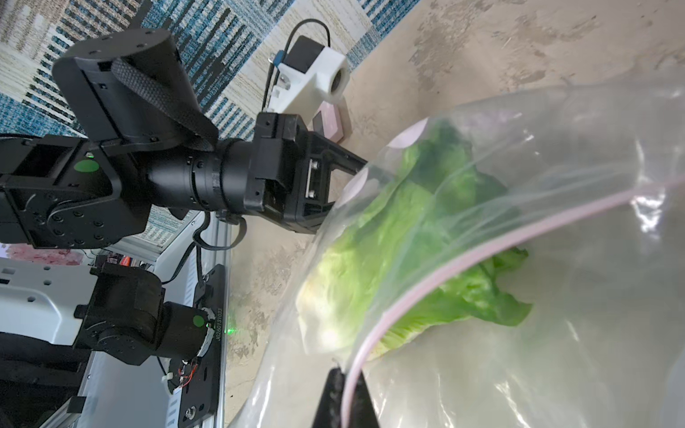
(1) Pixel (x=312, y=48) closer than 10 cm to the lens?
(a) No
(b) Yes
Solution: a
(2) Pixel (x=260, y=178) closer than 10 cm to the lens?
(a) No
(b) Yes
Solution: a
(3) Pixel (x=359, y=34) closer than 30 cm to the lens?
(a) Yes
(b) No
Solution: b
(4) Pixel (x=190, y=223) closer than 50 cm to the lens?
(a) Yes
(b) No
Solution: b
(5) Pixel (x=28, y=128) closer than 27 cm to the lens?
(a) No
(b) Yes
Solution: a
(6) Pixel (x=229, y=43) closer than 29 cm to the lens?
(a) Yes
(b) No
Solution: b
